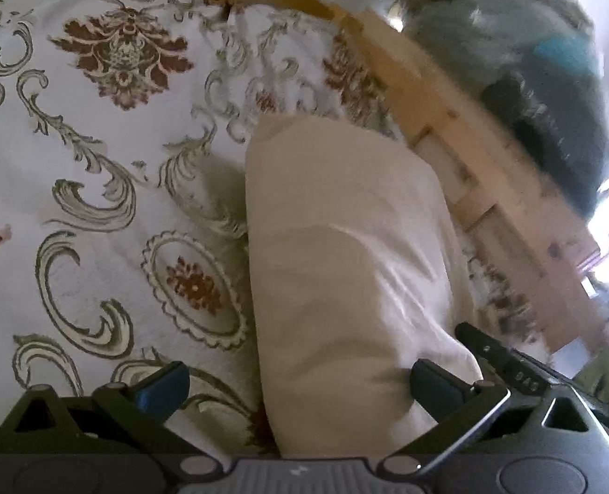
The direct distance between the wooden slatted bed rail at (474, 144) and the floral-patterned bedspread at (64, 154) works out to 586 millimetres.
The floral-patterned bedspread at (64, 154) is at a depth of 182 millimetres.
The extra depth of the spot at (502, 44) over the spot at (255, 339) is 237 millimetres.
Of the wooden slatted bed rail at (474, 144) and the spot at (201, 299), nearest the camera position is the spot at (201, 299).
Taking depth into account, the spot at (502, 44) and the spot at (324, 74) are 313 millimetres apart.
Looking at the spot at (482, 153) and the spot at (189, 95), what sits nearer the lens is the spot at (189, 95).
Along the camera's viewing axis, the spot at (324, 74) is 495 millimetres out.
